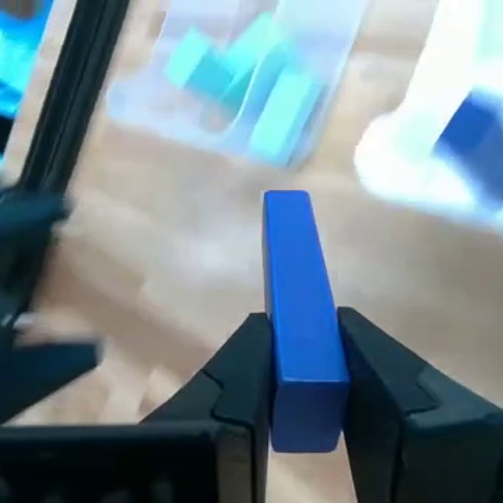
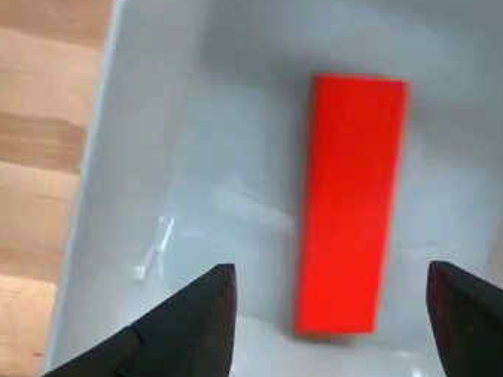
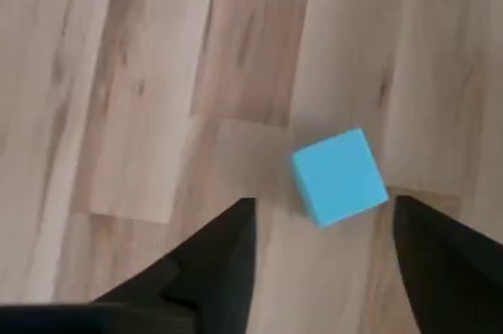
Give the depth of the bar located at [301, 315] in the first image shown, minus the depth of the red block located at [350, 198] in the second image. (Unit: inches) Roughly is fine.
-3 inches
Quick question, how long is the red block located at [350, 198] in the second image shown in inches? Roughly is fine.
4 inches
